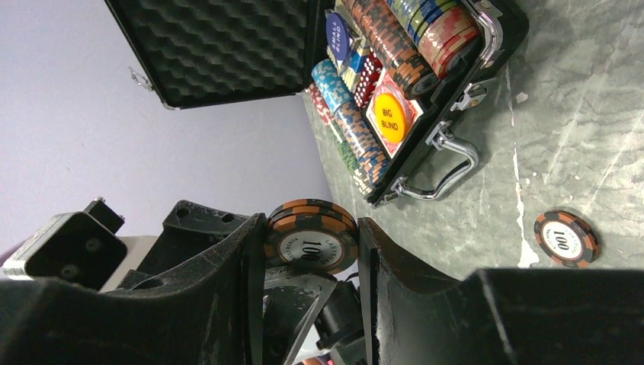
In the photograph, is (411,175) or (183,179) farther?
(183,179)

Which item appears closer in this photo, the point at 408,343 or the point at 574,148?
the point at 408,343

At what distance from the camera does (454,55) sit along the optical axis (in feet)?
0.66

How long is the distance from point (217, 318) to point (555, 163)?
0.22 metres

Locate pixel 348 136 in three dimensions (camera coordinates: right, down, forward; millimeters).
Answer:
(32, -55, 395)

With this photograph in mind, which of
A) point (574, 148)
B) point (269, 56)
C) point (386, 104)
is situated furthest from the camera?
point (269, 56)

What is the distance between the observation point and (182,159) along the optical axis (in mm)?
654

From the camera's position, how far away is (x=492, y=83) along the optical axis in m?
0.23

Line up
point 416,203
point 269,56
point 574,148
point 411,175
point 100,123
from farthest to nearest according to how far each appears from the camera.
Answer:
1. point 100,123
2. point 269,56
3. point 416,203
4. point 411,175
5. point 574,148

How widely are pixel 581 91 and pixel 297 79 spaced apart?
375 millimetres

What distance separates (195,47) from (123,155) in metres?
0.33

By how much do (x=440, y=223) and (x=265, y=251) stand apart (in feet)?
0.90

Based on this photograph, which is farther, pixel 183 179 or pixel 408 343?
pixel 183 179

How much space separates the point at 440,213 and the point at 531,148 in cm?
14.8

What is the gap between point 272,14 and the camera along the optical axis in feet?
1.25

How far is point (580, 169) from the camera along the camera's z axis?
19.3cm

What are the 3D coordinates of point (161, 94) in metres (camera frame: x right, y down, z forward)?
(-0.214, -0.116, 0.441)

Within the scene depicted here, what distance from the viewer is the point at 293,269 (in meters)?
0.14

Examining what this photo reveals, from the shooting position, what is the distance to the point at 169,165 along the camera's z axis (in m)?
0.65

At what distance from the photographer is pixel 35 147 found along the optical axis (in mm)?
576

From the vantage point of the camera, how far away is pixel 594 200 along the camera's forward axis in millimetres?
191

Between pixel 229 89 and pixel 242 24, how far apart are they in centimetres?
11.4

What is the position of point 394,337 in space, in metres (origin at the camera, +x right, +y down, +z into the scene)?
(0.016, 0.035, 0.075)
